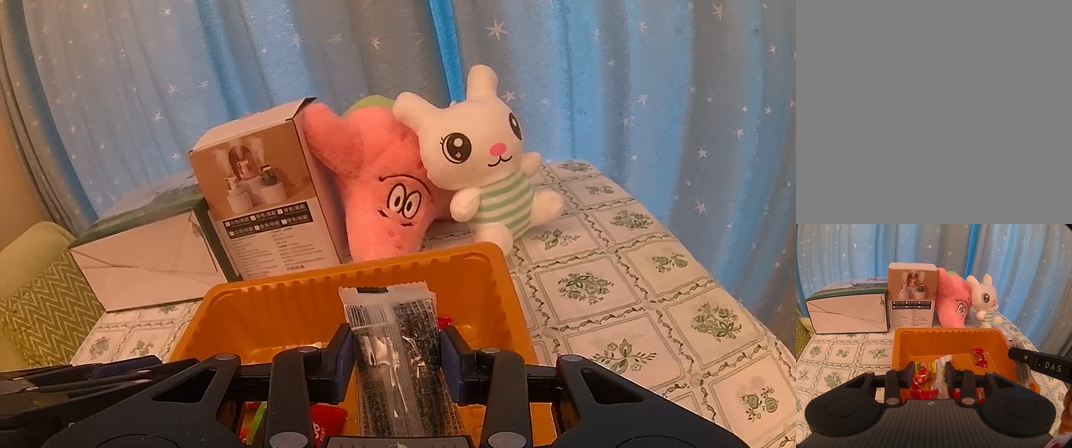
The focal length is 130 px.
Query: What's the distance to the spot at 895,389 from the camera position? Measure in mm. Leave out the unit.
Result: 70
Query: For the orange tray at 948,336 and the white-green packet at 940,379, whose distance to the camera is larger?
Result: orange tray
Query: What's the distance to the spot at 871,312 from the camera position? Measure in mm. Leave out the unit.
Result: 321
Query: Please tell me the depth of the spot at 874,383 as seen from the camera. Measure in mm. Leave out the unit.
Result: 84
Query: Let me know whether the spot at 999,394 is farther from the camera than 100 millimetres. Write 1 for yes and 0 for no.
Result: 0
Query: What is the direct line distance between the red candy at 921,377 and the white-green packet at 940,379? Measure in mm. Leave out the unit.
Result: 37
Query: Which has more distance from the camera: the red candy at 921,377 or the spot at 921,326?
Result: spot at 921,326
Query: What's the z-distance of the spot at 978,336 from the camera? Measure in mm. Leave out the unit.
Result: 313
